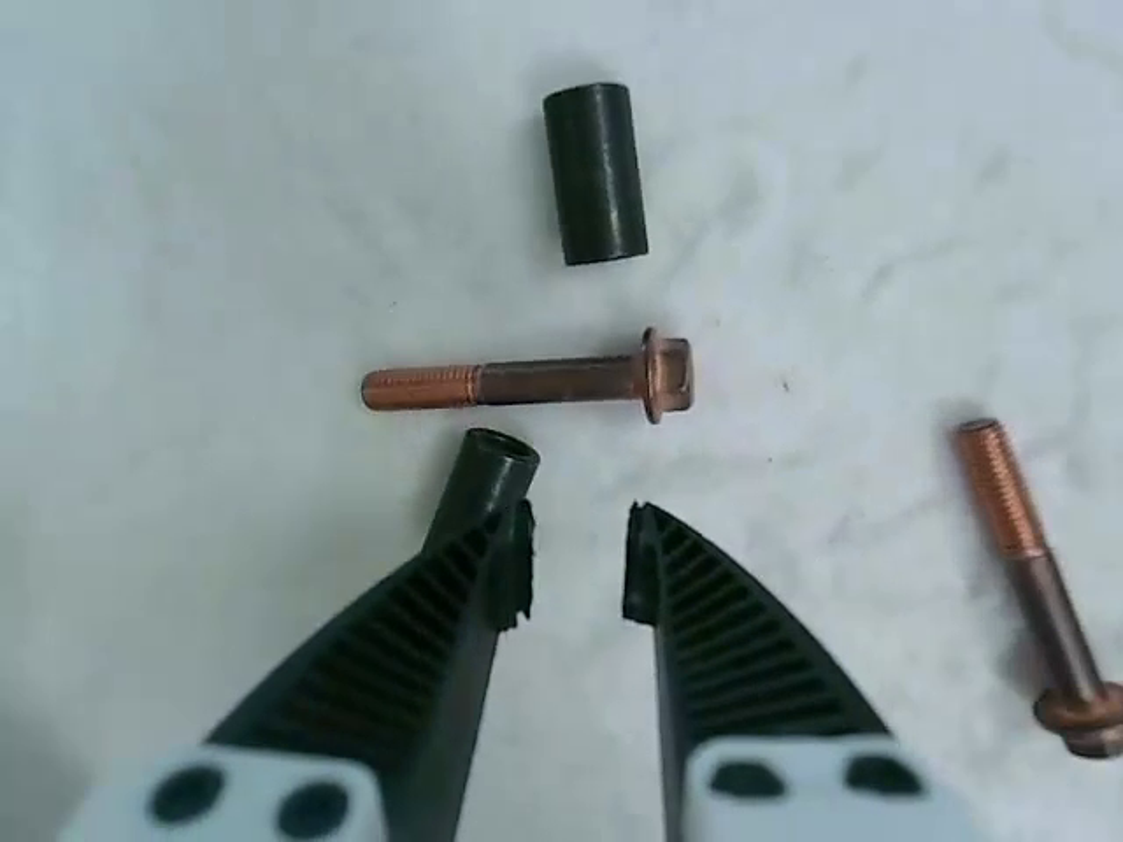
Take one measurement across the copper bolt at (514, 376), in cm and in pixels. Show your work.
True size ≈ 7.6 cm
Edge pixels: (365, 376), (692, 376)
Size in pixels = 692 - 365 = 327 px
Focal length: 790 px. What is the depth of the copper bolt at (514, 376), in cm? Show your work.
Distance from the camera = focal length * true size / size in pixels = 790 * 7.6 / 327 = 18.4 cm
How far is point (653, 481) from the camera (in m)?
0.180
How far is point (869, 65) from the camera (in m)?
0.160
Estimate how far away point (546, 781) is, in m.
0.196
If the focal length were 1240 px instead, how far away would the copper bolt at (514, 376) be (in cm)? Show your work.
Distance from the camera = focal length * true size / size in pixels = 1240 * 7.6 / 327 = 28.8 cm
